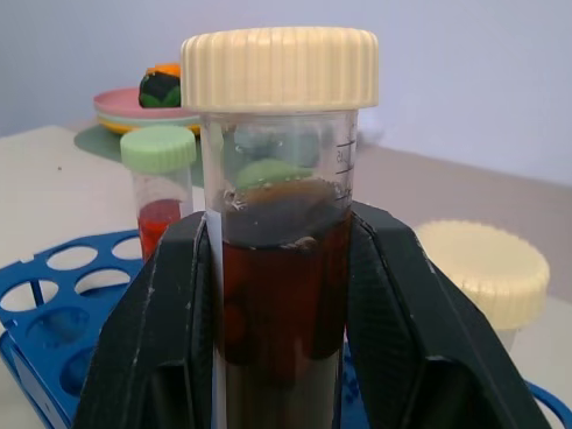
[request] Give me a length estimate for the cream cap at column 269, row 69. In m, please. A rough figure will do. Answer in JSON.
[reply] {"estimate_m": 0.03}
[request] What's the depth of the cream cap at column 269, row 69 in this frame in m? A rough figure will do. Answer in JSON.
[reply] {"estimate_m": 0.07}
